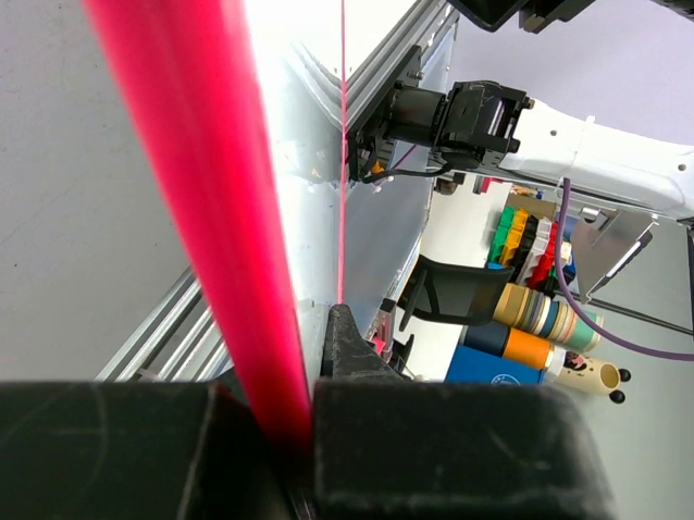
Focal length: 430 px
Question: is the camera less than 4 m away from pixel [648, 379]
Yes or no?
Answer: yes

Question: is the camera less than 0.77 m away from pixel [379, 20]
Yes or no?
Answer: yes

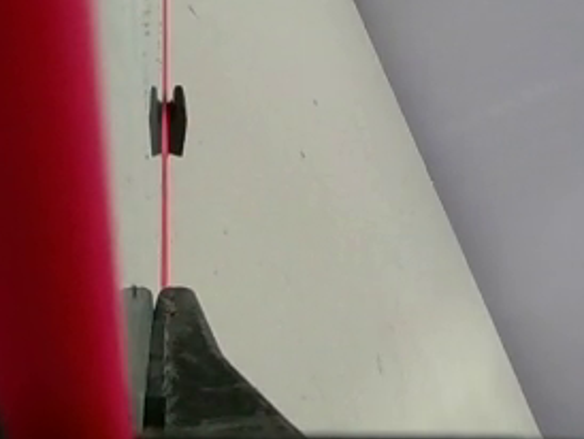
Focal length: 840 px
Question: is the camera less than 1 m away from pixel [352, 416]
Yes or no?
Answer: yes

Question: is the camera less than 0.8 m away from pixel [574, 165]
Yes or no?
Answer: no

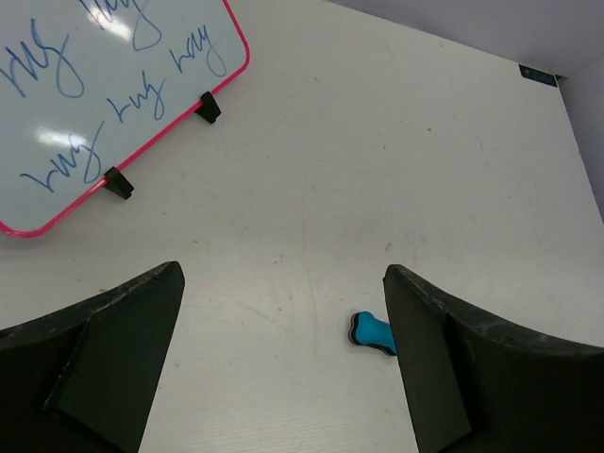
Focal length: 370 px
Question: is the camera less than 0.3 m away from pixel [549, 244]
Yes or no?
Answer: no

Question: is the camera less than 0.1 m away from pixel [72, 365]
Yes or no?
Answer: yes

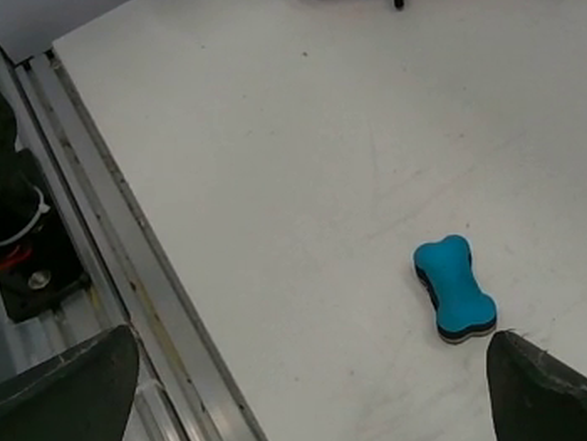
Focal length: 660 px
Question: is the camera less than 1 m away from pixel [140, 321]
Yes or no?
Answer: yes

Question: is the camera less than 0.35 m away from pixel [176, 41]
Yes or no?
Answer: no

